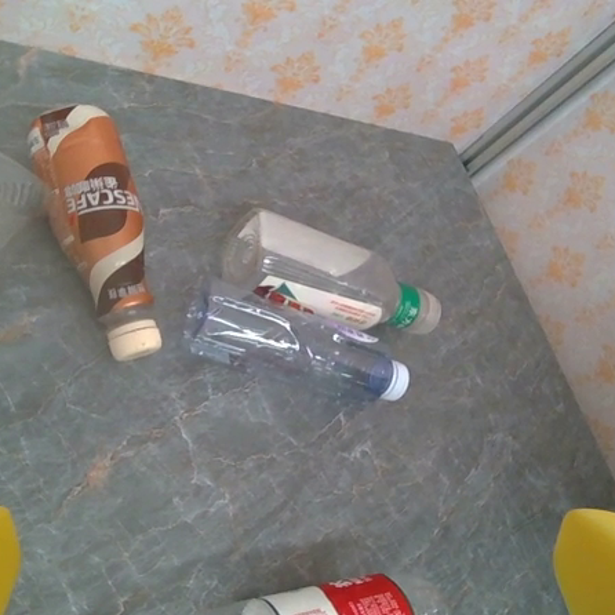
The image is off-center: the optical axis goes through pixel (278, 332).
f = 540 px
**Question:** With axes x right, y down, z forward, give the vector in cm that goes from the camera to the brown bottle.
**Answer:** -11.2, -7.7, 33.3

